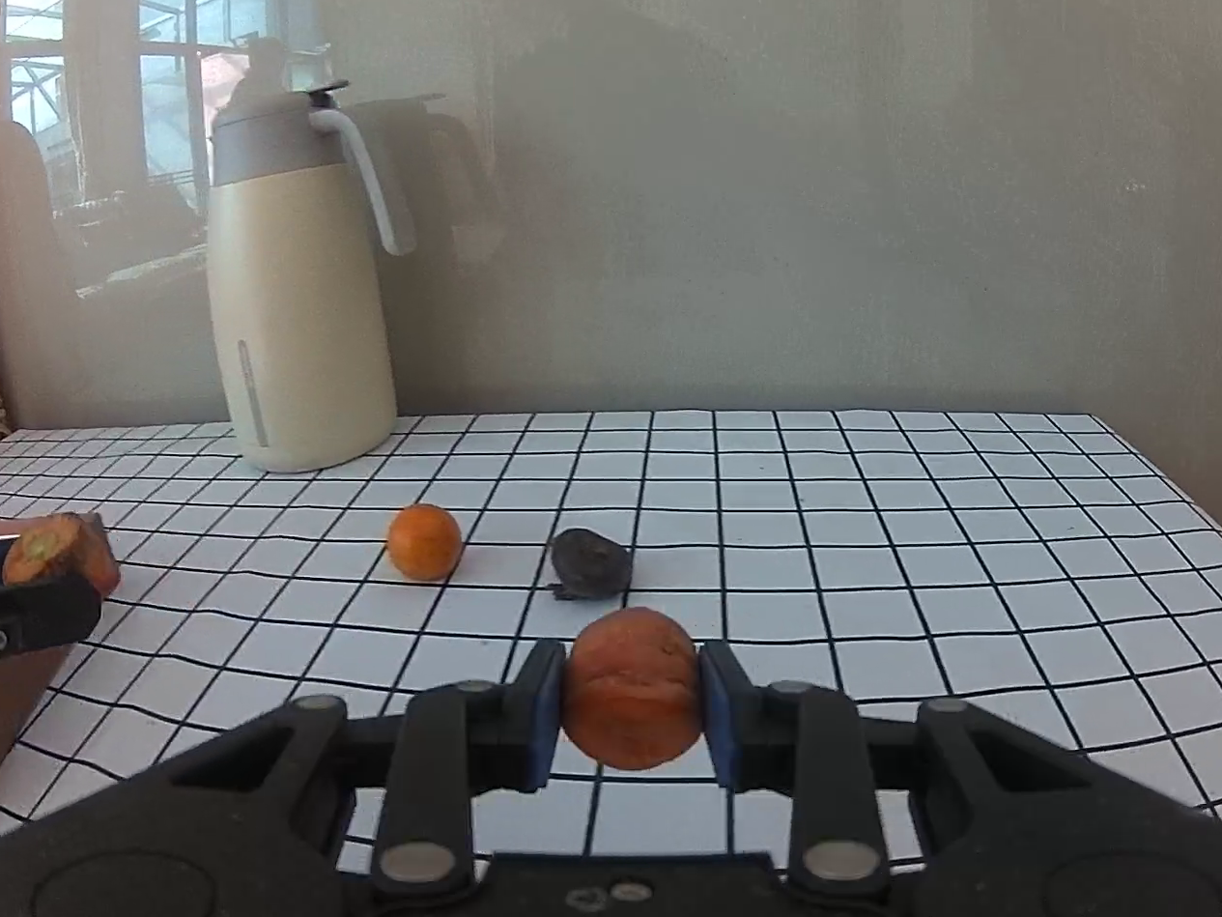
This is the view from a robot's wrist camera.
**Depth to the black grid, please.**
35.1 cm

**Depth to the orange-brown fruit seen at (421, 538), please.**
35.1 cm

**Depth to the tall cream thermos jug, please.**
44.9 cm

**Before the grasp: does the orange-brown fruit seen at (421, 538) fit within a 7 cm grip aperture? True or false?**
true

